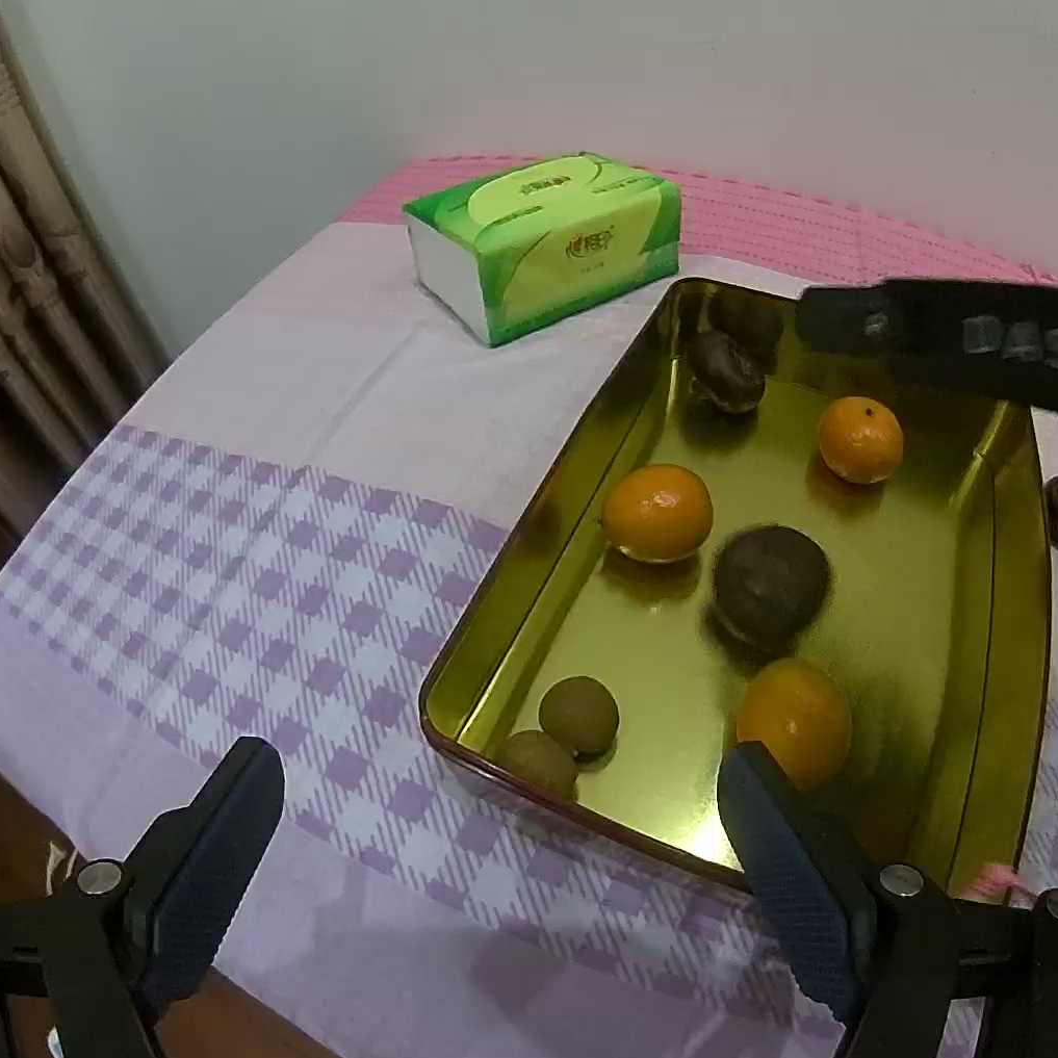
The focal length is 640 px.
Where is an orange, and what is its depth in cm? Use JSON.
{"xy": [793, 710], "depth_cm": 16.8}
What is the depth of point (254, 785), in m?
0.095
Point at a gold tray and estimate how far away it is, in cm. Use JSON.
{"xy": [931, 635], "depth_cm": 20.3}
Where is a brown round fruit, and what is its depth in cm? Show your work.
Position in the image: (578, 710)
Edges: (548, 688), (614, 740)
Size in pixels = √((614 − 548)² + (740 − 688)²) = 84 px
True size ≈ 2.6 cm
Depth = focal length × true size / size in pixels = 640 × 2.6 / 84 = 19.8 cm
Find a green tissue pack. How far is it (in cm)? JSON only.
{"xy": [521, 249], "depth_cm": 29.0}
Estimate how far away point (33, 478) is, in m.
0.880
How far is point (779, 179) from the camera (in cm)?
41.0
